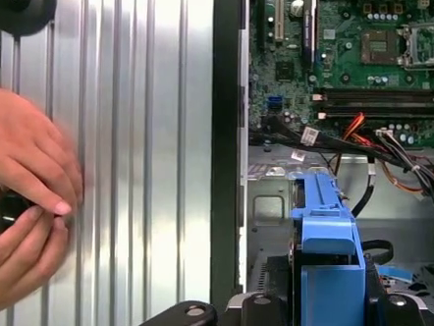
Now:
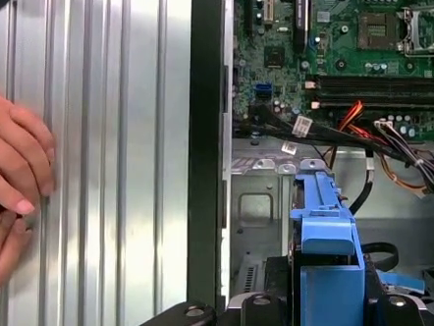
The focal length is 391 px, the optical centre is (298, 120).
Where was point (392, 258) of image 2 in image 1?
[387, 253]
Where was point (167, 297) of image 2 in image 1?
[189, 287]
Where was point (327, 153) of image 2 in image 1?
[333, 159]
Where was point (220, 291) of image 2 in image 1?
[239, 281]
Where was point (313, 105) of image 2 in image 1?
[320, 116]
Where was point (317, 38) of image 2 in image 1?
[323, 54]
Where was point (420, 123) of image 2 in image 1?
[419, 131]
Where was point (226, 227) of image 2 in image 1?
[243, 226]
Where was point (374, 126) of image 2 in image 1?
[375, 134]
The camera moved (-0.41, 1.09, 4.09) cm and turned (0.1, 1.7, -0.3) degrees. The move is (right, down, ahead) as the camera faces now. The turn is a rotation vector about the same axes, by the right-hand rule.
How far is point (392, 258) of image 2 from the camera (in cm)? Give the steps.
Same point in image 1: (387, 253)
Lens distortion: small
Corrected for the turn = (387, 253) rotated by (-0.1, -1.7, 0.3) degrees = (374, 253)
Shift in x = 374 - 392 = -18 px
Pixels from centre = 374 - 298 = 76 px
Depth = (focal length · move right - pixels from centre · move ahead) / shift = (391 · (-0.41) - 76 · 4.09) / (-18) = (-160.31 - 310.84) / (-18) = -471.15 / (-18) = 26.2 cm
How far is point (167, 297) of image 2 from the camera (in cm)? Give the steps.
Same point in image 1: (189, 287)
Lens distortion: small
Corrected for the turn = (189, 287) rotated by (-0.1, -1.7, 0.3) degrees = (175, 289)
Shift in x = 175 - 167 = 8 px, too small to triangulate
Depth ≈ 41.4 cm
